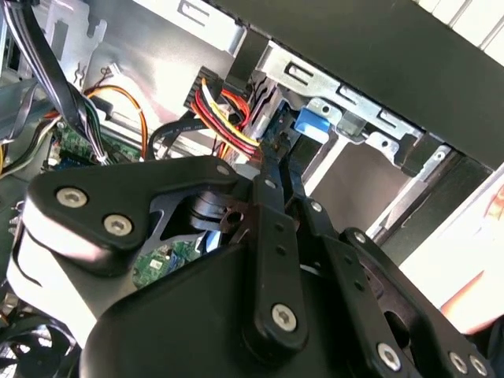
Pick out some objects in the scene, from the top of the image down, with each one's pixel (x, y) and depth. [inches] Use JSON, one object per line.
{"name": "metal drive bracket", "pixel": [197, 17], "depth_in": 4.6}
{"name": "metal drive bracket", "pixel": [67, 26], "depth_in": 8.4}
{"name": "metal drive bracket", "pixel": [279, 64], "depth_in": 5.0}
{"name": "orange cable", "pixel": [96, 90], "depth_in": 10.6}
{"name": "green circuit board", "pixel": [68, 140], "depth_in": 11.8}
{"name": "black cable bundle", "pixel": [27, 153], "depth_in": 11.9}
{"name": "green circuit board", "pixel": [150, 268], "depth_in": 15.0}
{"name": "black computer fan", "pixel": [38, 346], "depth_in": 12.8}

